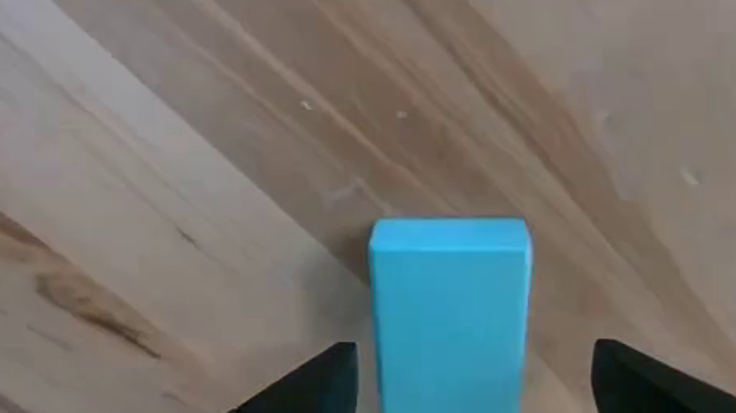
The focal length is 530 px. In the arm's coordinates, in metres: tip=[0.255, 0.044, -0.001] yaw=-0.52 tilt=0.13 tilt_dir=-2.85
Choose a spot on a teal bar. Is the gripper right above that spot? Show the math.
Teal bar: pixel (447, 350)
Going straight down, the gripper lands at: (481, 361)
Offset right in the picture ≈ -0.007 m
Offset up in the picture ≈ 0.006 m
Picture right, in the arm's axes = (cos(yaw), sin(yaw)) = (cos(-0.52), sin(-0.52)) = (0.868, -0.497)
Picture up, in the arm's axes = (-sin(yaw), cos(yaw)) = (0.497, 0.868)
Move = offset right × picture right + offset up × picture up = -0.007 × (0.868, -0.497) + 0.006 × (0.497, 0.868) = (-0.003, 0.009) m
Target = tip + move = (0.255, 0.044) + (-0.003, 0.009) = (0.252, 0.053) m
Length of the move = √((-0.003)² + 0.009²) = 0.009 m
Lined up (within 0.02 m)? 0.009 < 0.02, so yes
